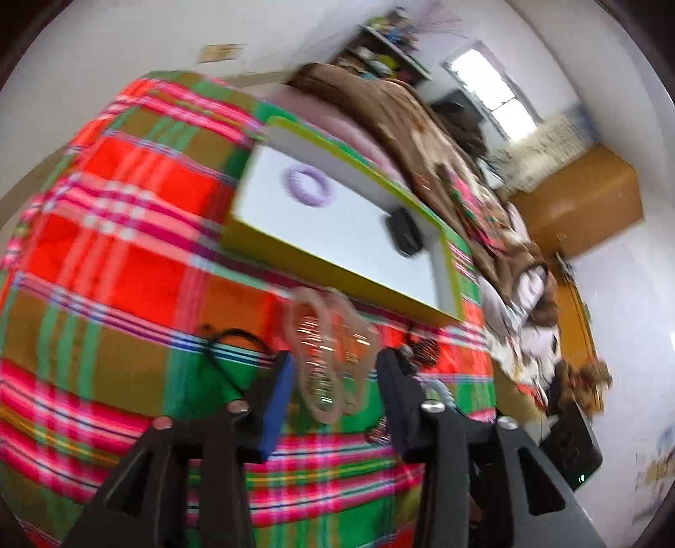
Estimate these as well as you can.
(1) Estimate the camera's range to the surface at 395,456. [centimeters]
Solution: 18.8 centimeters.
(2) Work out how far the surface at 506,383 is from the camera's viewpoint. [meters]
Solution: The camera is 0.815 meters from the surface at 506,383.
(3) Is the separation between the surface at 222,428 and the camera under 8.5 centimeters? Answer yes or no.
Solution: Yes.
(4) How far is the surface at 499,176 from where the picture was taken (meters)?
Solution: 2.072 meters or so.
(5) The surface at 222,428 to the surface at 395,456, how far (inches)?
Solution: It's about 7.2 inches.
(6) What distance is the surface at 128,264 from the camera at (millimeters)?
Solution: It's roughly 116 millimeters from the lens.
